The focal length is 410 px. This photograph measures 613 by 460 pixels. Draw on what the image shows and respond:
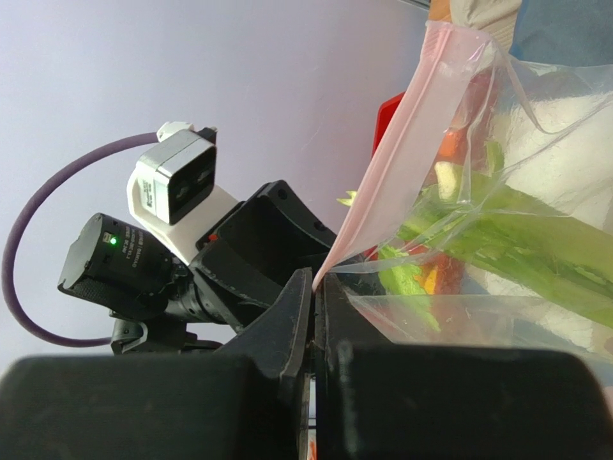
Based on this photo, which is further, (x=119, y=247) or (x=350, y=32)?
(x=350, y=32)

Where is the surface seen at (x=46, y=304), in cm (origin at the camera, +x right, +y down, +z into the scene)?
(-52.8, 15.1, 83.9)

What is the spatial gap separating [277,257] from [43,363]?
0.755ft

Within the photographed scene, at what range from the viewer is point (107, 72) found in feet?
2.506

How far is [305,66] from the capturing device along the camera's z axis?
857 mm

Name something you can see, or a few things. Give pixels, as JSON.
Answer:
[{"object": "zipper", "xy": [389, 154]}]

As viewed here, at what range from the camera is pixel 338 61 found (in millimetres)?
872

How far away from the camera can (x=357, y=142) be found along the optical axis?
92.6 centimetres

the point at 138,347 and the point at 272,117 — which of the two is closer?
the point at 138,347

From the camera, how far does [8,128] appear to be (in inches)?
29.30

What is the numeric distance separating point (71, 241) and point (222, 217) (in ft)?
2.264

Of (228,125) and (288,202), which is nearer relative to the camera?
(288,202)

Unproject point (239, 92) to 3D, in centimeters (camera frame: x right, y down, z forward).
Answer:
(-13.4, -28.0, 83.6)

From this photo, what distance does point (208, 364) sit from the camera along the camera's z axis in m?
0.034

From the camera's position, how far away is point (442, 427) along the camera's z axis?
1.19 inches

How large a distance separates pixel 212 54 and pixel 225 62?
0.029m

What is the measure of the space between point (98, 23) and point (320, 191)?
0.534 meters

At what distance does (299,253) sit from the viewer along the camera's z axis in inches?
10.66
